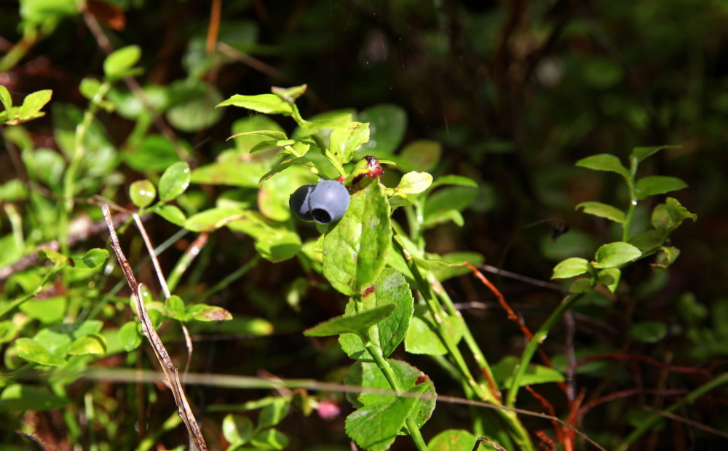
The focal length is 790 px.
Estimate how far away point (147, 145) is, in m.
0.208
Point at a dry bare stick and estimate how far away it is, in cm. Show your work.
Location: (162, 283)
Endpoints: (135, 213), (188, 369)
Span in the image = sqrt((188 - 135)^2 + (369 - 213)^2) = 165 px
Physical span: about 3.0 cm
Distance = focal length * physical span / span in the image = 790 * 3.0 / 165 = 14.4 cm
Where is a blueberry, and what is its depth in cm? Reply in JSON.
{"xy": [328, 201], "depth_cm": 11.7}
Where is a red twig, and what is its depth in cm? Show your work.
Location: (648, 361)
Endpoints: (579, 358), (710, 373)
Span in the image = sqrt((710 - 579)^2 + (373 - 358)^2) = 132 px
Physical span: about 2.8 cm
Distance = focal length * physical span / span in the image = 790 * 2.8 / 132 = 16.8 cm
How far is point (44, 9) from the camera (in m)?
0.212
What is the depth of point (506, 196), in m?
0.231
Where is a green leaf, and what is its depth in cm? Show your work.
Location: (358, 241)
Endpoints: (342, 292), (377, 179)
Span in the image = sqrt((377 - 342)^2 + (292 - 179)^2) = 118 px
Physical span: about 1.8 cm
Distance = focal length * physical span / span in the image = 790 * 1.8 / 118 = 12.1 cm
